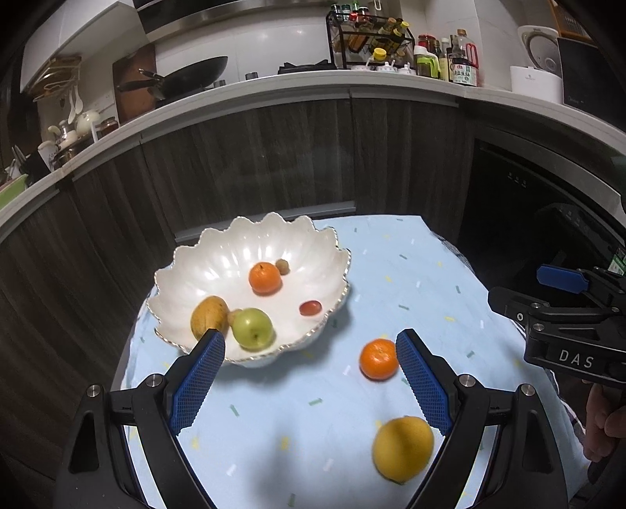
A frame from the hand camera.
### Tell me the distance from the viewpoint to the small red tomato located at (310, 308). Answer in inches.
12.0in.

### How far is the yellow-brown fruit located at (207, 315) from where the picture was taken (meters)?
0.279m.

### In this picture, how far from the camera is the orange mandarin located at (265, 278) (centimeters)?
33.5cm.

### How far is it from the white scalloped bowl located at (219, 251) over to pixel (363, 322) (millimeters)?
267mm.

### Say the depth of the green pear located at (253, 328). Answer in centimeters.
25.8cm.

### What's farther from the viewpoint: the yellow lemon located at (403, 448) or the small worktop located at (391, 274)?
The small worktop.

